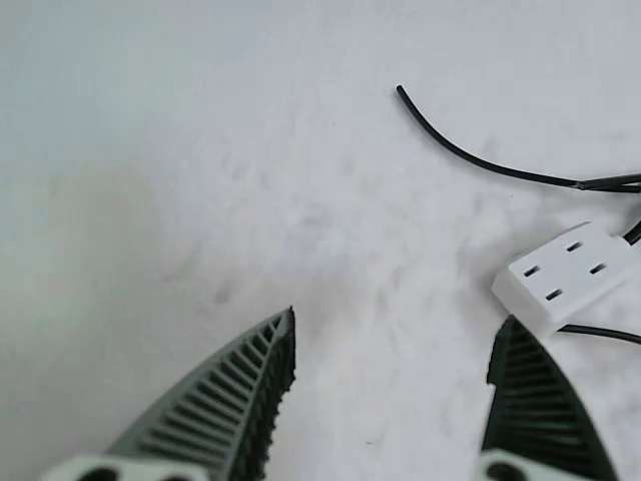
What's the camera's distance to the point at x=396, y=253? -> 0.181 meters
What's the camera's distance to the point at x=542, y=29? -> 0.208 meters
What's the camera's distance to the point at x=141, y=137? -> 0.203 meters
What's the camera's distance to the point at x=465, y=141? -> 0.195 meters
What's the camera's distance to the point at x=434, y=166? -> 0.192 meters
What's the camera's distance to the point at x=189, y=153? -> 0.199 meters
